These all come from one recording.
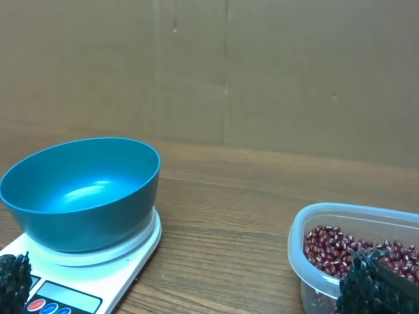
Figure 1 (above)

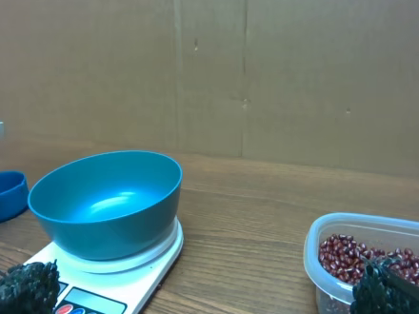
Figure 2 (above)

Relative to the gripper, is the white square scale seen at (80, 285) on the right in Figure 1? No.
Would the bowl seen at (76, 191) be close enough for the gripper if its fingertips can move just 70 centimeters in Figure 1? Yes.
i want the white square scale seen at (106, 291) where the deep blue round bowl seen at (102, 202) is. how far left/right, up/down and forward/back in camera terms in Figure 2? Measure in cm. Left 4 centimeters, up 8 centimeters, forward 11 centimeters.
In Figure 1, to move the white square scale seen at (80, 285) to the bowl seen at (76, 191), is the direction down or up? Up.
